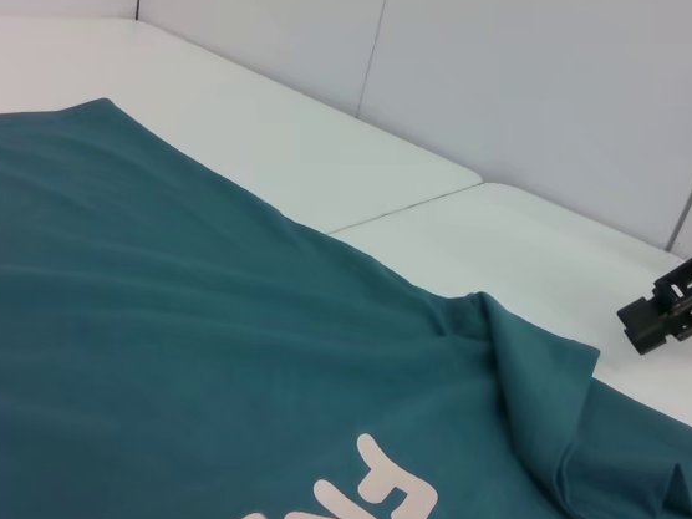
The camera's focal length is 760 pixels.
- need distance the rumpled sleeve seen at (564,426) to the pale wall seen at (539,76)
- 48.1 centimetres
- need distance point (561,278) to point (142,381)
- 38.2 centimetres
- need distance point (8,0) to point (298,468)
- 80.7 centimetres
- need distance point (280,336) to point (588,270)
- 33.5 centimetres
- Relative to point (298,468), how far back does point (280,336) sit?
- 9.1 centimetres
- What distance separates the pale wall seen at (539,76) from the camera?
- 79.3 centimetres
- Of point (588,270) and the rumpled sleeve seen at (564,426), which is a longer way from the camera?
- Point (588,270)
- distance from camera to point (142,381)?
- 37.1 centimetres
